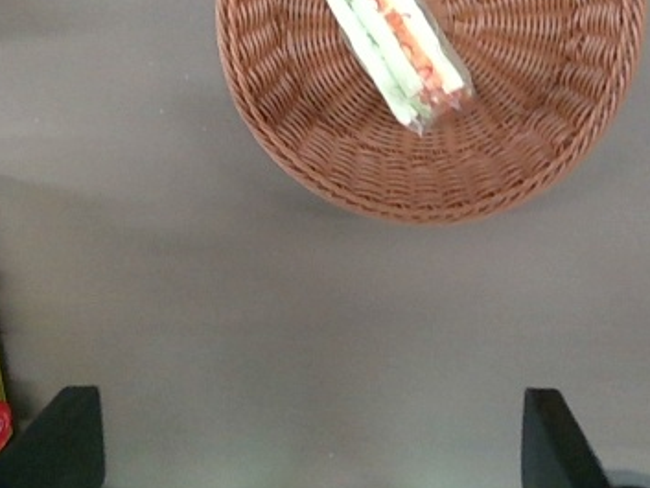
In the photo, the triangular pale-bread sandwich @ <393, 28> is found to the right of the gripper.
The forward distance from the fingertips along the approach axis to the triangular pale-bread sandwich @ <393, 28> is 30.8 centimeters.
To aim directly at the triangular pale-bread sandwich @ <393, 28>, the end effector must shift, in its own camera frame, up.
